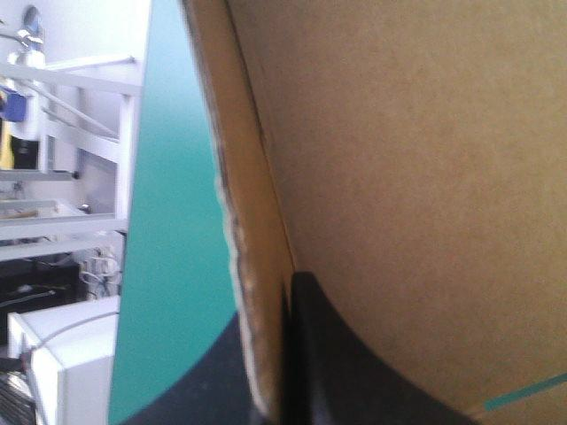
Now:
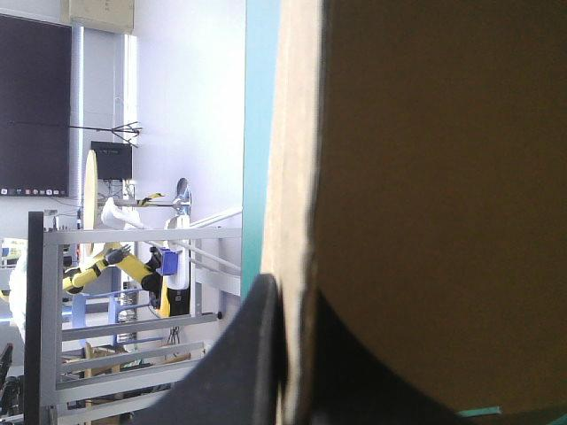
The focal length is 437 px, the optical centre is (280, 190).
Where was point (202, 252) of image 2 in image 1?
[58, 101]
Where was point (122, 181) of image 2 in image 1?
out of view
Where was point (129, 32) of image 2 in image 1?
out of view
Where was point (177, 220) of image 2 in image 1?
[27, 57]
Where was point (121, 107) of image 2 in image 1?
out of view
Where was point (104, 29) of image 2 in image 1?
out of view
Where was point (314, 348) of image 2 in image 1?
on the gripper
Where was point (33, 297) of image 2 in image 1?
out of view
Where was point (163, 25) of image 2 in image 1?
out of view
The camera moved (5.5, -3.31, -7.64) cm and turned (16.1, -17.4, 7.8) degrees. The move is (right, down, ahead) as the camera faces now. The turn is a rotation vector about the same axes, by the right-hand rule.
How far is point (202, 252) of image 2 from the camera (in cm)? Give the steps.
Same point in image 1: (58, 101)
Lens distortion: small
Without the rotation = (58, 101) rotated by (-16.1, 17.4, -7.8) degrees = (207, 247)
Shift in x = 207 - 202 = 5 px, too small to triangulate
Depth by eye ≈ 229.9 cm
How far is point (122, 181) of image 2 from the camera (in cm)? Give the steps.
Same point in image 1: out of view, so can't triangulate
Depth by eye ≈ 496.6 cm
